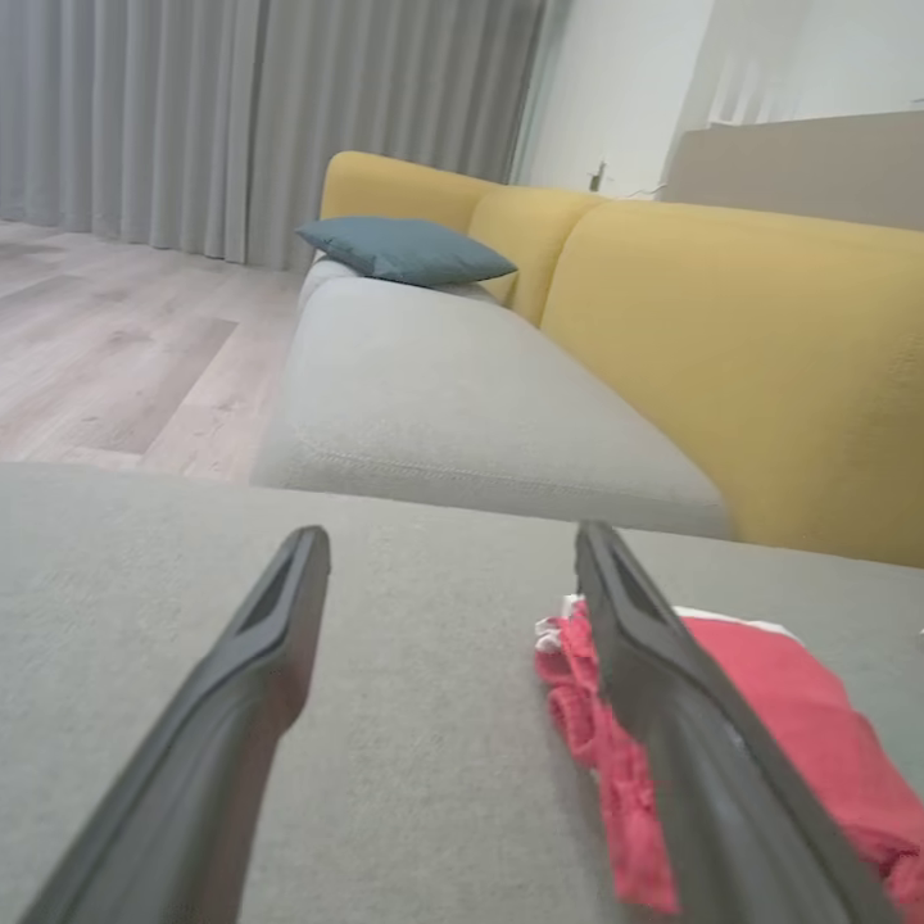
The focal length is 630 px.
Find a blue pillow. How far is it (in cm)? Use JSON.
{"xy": [402, 252], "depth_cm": 166.5}
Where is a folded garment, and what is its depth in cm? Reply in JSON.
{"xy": [782, 694], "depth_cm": 26.2}
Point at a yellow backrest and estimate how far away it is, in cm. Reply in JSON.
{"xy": [782, 358], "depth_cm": 77.3}
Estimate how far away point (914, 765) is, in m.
0.31
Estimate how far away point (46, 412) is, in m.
1.33
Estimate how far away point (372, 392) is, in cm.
75.9
